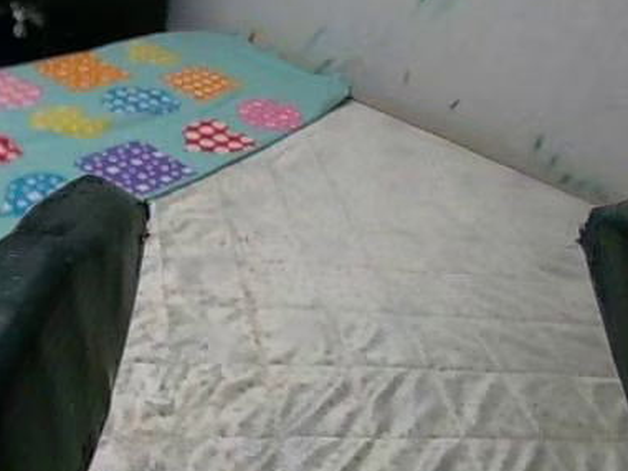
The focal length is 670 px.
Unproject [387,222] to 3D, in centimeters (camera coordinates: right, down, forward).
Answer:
(10.7, -2.0, 98.8)

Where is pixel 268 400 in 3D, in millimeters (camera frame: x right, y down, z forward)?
(-43, 155, 653)

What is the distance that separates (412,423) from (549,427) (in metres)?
0.15

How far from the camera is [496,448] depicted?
66.8cm

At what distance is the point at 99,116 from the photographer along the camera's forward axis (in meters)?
1.06

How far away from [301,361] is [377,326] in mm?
116

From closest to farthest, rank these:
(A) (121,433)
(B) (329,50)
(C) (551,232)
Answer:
(A) (121,433), (C) (551,232), (B) (329,50)

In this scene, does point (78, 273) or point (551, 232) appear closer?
point (78, 273)

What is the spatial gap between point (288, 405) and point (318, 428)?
0.119 ft

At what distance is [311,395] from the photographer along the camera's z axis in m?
0.67

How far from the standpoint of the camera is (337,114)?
1.28 m

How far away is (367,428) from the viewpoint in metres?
0.65

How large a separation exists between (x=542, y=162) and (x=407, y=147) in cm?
25.7

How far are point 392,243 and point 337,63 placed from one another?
60.2 cm

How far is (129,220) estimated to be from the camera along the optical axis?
0.298ft

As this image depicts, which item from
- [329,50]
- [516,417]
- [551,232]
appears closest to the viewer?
[516,417]

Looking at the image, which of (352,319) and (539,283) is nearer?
(352,319)

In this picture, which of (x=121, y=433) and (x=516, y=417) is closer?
(x=121, y=433)

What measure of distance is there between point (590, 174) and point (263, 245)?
67.0 cm

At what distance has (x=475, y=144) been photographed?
131.1cm

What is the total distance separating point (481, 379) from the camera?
0.75 metres

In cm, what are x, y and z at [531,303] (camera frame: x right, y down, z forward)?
(28.3, 8.7, 89.3)

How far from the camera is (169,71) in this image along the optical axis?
1.26 m
